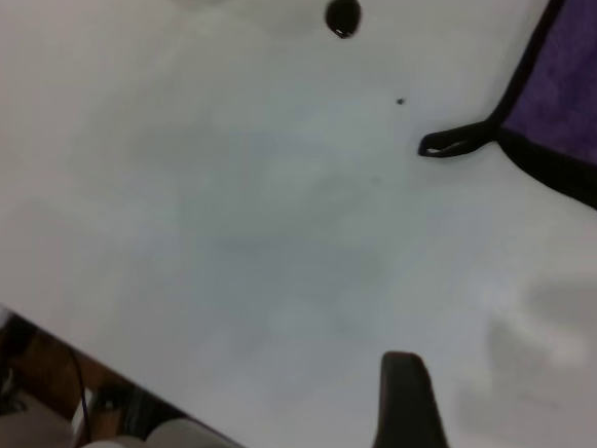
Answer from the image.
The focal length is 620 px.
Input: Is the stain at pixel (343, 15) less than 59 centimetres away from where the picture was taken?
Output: yep
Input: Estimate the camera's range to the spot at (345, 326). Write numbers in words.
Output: forty centimetres
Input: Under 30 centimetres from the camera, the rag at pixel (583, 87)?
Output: nope
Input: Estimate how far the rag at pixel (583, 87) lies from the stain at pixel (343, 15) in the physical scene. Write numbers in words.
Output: sixteen centimetres
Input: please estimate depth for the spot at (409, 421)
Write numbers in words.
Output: nine centimetres
